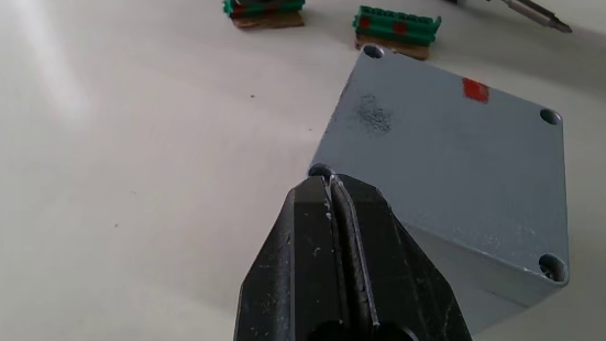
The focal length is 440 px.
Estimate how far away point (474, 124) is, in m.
0.15
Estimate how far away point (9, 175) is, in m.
0.18
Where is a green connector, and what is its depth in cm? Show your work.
Pixel: (372, 22)
Edge pixels: (355, 20), (435, 31)
Size in the image = sqrt((435 - 355)^2 + (31 - 20)^2) = 81 px
Actual size ≈ 4.8 cm
Distance from the camera = focal length * actual size / size in the image = 440 * 4.8 / 81 = 26.1 cm
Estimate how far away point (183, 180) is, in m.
0.19
